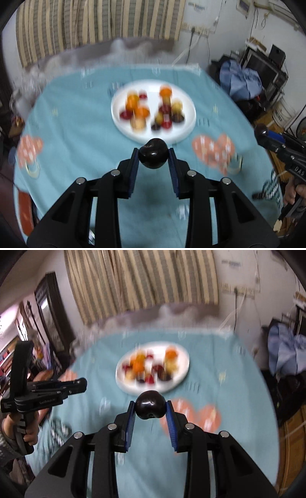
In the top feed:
Prompt: To grasp the dark plum at column 153, row 155, what opening width is needed?
Response: 32 mm

Prompt: Which one is closer up, the light blue cloth at column 76, row 114 or the dark plum at column 153, row 155?
Response: the dark plum

Prompt: Tell me the distance from the camera to the white plate at column 183, row 131.
Response: 310 mm

